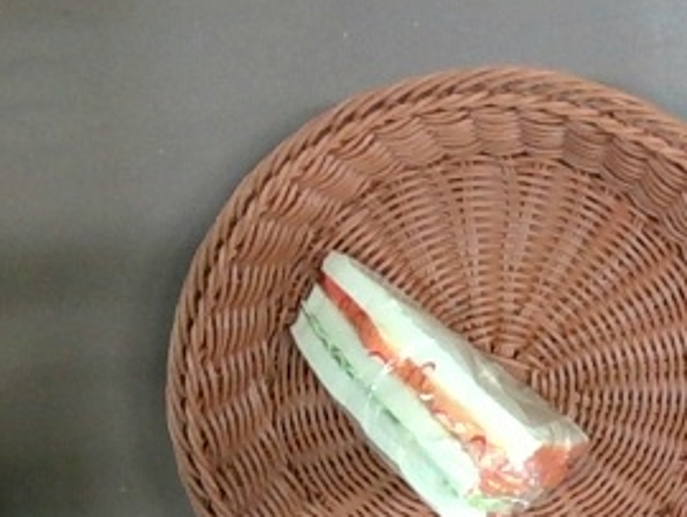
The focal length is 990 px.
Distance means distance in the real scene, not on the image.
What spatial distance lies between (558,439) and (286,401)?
0.156 metres

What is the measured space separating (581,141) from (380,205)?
0.328ft

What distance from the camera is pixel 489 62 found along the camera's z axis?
0.468m

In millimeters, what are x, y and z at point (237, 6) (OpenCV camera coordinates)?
(-46, -115, 481)

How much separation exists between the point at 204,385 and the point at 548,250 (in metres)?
0.170

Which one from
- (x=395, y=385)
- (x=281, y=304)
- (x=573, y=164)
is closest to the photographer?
(x=395, y=385)

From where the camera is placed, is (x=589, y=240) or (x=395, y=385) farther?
(x=589, y=240)

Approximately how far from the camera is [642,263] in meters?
0.458

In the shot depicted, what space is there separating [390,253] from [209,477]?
13.3 centimetres

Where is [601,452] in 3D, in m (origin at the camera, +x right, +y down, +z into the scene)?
(0.128, 0.096, 0.473)

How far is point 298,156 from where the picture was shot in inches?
17.03

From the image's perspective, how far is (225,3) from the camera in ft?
1.580

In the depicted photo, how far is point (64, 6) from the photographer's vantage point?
492 millimetres

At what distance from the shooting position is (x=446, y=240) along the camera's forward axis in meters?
0.471

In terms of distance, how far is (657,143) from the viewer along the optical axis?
40.6 centimetres

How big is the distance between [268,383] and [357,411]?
0.081 meters

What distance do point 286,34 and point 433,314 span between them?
0.147 m

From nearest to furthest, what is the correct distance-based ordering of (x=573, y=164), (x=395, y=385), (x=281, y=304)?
(x=395, y=385), (x=573, y=164), (x=281, y=304)

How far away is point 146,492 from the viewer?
1.705 feet

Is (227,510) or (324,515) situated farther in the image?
(324,515)

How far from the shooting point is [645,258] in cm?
45.8

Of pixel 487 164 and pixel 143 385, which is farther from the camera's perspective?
pixel 143 385

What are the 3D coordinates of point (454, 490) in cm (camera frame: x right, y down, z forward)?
(4.3, 8.9, 37.2)
